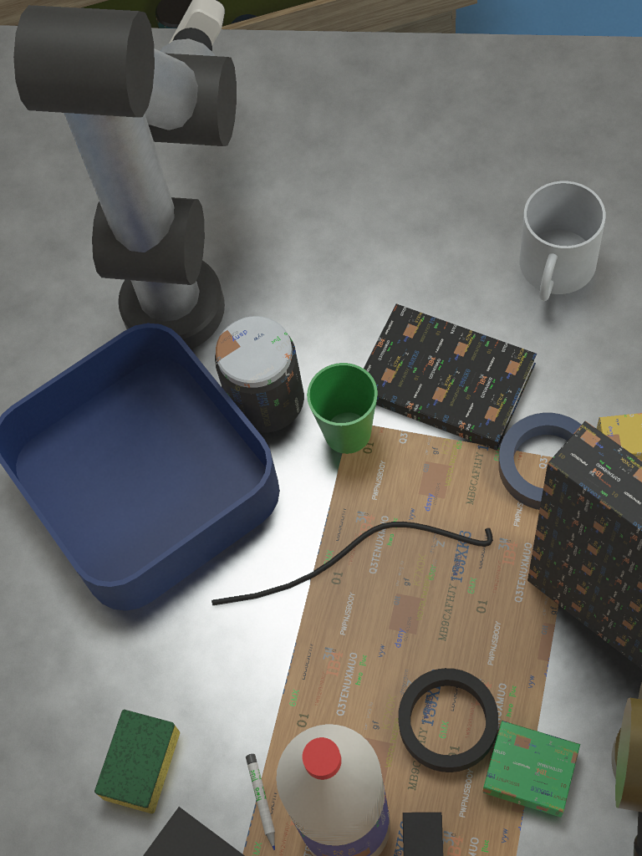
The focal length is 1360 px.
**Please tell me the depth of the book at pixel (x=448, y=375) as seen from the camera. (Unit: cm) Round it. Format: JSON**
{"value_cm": 153}

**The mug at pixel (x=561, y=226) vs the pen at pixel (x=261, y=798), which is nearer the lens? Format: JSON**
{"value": "pen"}

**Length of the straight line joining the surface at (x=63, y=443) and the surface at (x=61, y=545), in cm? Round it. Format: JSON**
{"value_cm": 17}

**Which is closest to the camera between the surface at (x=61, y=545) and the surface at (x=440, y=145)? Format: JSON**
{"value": "surface at (x=61, y=545)"}

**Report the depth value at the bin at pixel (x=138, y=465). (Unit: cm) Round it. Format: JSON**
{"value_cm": 153}

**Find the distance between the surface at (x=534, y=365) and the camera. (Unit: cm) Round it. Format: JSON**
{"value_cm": 155}

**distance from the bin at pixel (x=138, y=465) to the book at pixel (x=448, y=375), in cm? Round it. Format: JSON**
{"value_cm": 36}

